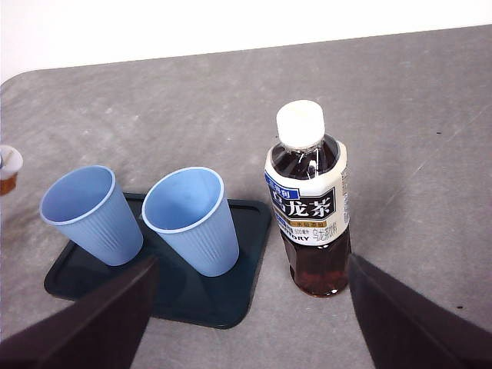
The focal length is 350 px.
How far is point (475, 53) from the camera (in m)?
0.561
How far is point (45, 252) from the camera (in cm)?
46.8
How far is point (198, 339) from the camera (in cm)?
34.8
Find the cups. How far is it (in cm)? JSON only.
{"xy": [88, 216], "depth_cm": 34.7}
